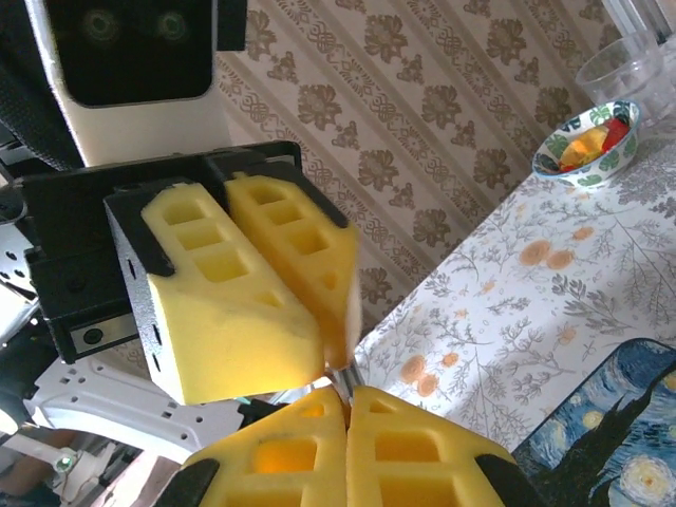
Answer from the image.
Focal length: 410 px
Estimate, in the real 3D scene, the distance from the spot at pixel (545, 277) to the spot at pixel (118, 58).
449 mm
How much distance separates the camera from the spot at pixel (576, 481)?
216 mm
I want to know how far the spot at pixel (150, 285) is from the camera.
88 mm
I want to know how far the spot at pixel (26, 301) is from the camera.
256 mm
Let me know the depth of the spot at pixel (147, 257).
91 mm
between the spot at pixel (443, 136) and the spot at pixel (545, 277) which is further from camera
the spot at pixel (443, 136)
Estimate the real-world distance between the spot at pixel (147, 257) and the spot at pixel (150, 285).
7 mm
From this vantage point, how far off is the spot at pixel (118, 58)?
113 mm
